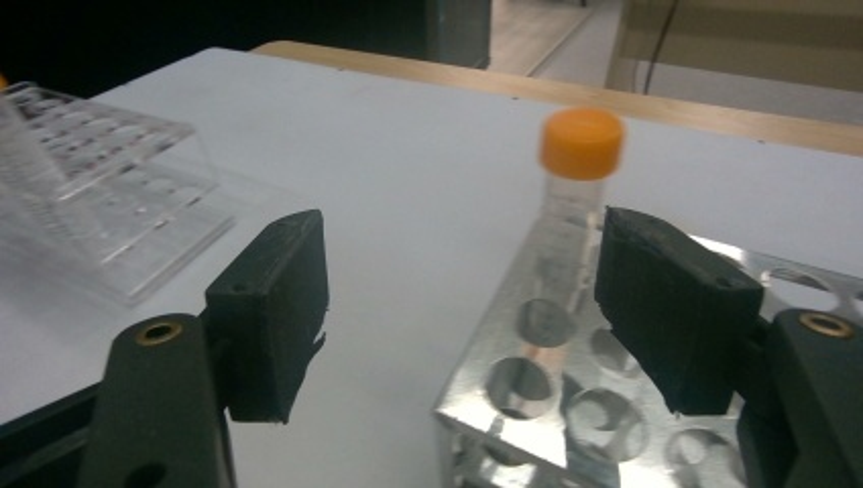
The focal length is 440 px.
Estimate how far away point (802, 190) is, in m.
0.294
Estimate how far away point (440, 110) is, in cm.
40.1
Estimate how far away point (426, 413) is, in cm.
19.1
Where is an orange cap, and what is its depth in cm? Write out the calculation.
Position in the image: (583, 131)
Edge pixels: (542, 144), (619, 144)
Size in pixels = 619 - 542 = 77 px
True size ≈ 1.9 cm
Distance from the camera = focal length × true size / size in pixels = 440 × 1.9 / 77 = 10.9 cm
